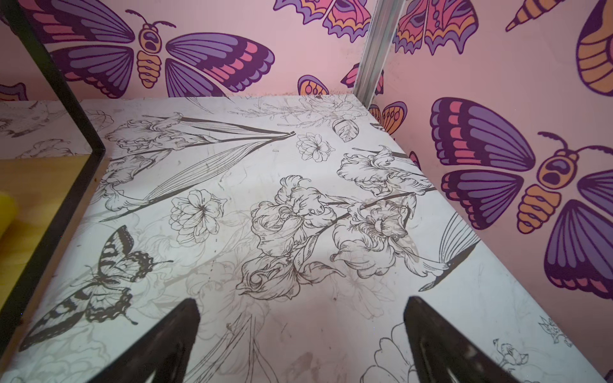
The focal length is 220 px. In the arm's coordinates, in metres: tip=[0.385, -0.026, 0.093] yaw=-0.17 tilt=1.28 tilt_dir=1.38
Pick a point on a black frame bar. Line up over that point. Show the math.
Black frame bar: at (49, 241)
Going straight down, the gripper lands at: (291, 357)
Gap right in the picture ~ -0.199 m
Gap up in the picture ~ 0.062 m
Picture right, in the arm's axes = (cos(yaw), sin(yaw)) = (cos(-0.17), sin(-0.17)) = (0.986, -0.169)
Picture up, in the arm's axes = (-sin(yaw), cos(yaw)) = (0.169, 0.986)
Move = gap right * picture right + gap up * picture up = -0.199 * (0.986, -0.169) + 0.062 * (0.169, 0.986) = (-0.186, 0.095) m
Goal = tip + move = (0.385, -0.026) + (-0.186, 0.095) = (0.199, 0.069) m
Length of the move = sqrt((-0.186)**2 + 0.095**2) = 0.209 m
Already lined up (within 0.02 m)? 0.209 >= 0.02, so no
